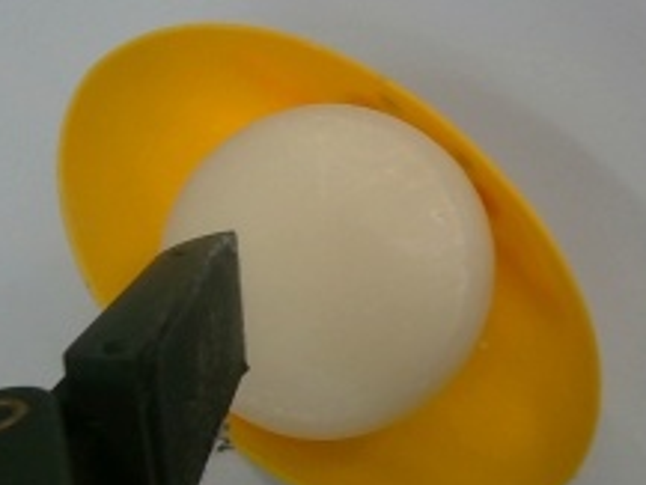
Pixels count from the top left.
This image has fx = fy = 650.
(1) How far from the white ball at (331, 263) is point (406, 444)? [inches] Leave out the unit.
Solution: 1.7
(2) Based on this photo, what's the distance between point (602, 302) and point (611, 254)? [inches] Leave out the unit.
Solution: 0.5
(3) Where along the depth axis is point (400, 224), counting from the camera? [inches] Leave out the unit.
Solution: 4.8
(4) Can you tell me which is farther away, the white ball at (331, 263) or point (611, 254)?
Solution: point (611, 254)
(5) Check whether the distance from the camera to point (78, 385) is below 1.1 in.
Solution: no
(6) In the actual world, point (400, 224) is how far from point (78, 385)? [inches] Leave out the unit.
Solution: 2.7
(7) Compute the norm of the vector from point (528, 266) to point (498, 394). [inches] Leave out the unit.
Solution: 1.2
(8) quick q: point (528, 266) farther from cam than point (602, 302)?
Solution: no
